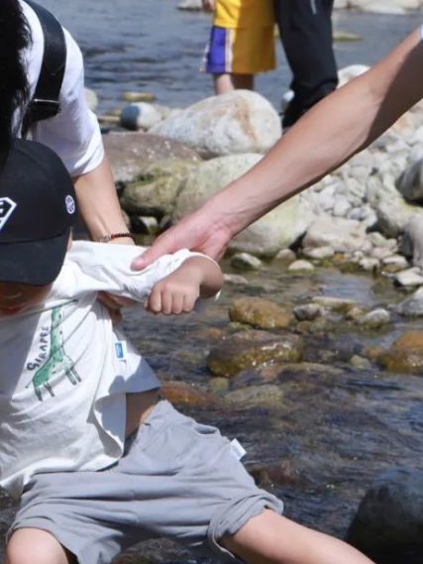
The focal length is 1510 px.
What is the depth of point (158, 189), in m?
7.789
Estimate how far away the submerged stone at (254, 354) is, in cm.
582.8
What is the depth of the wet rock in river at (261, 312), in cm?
641.0
